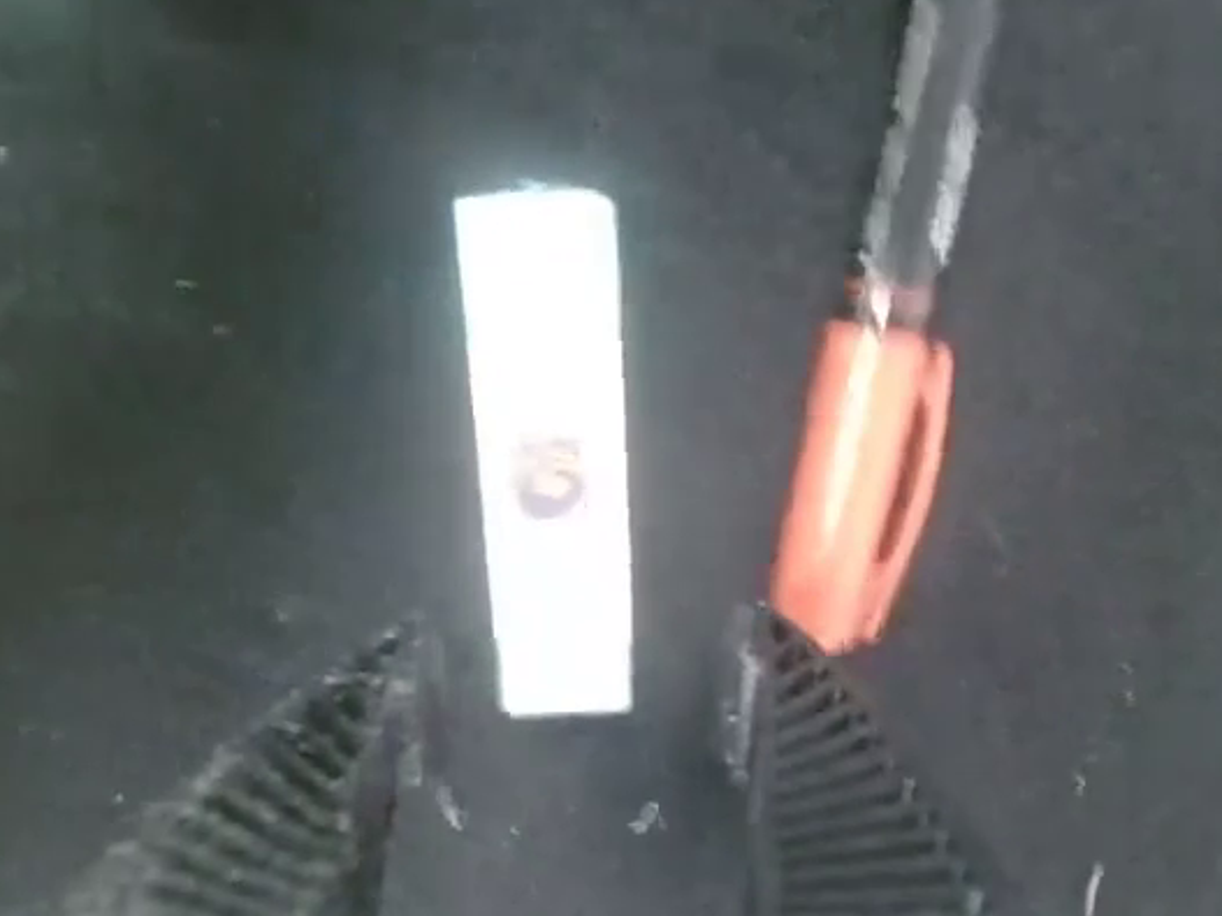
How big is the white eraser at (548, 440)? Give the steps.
Real size ≈ 6.8 cm
Opposite edges: (533, 188), (566, 713)
Size in pixels = √((566 - 533)² + (713 - 188)²) = 526 px
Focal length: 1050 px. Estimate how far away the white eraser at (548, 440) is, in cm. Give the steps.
Depth = focal length × real size / size in pixels = 1050 × 6.8 / 526 = 13.6 cm
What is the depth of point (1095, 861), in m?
0.159
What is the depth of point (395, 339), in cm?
13.4
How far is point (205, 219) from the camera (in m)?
0.129
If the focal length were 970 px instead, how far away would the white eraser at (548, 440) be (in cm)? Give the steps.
Depth = focal length × real size / size in pixels = 970 × 6.8 / 526 = 12.5 cm
